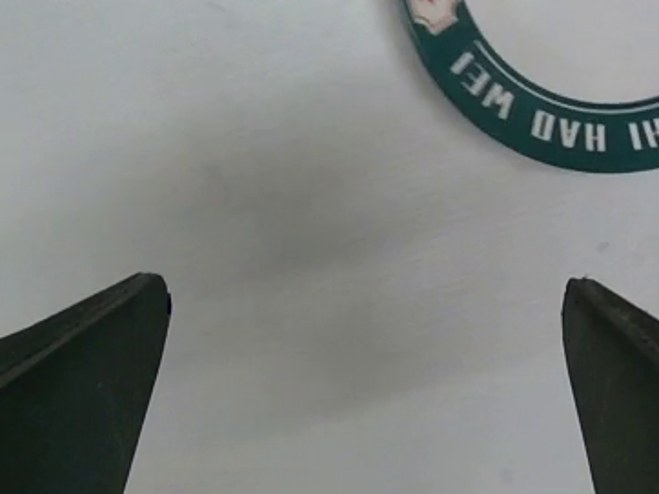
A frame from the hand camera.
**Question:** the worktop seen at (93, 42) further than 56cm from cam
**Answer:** no

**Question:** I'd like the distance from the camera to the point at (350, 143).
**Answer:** 27.9cm

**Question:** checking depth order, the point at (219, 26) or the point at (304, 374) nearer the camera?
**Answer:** the point at (219, 26)

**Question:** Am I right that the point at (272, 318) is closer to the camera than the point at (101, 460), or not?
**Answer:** no

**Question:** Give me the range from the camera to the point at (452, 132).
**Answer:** 28.0cm

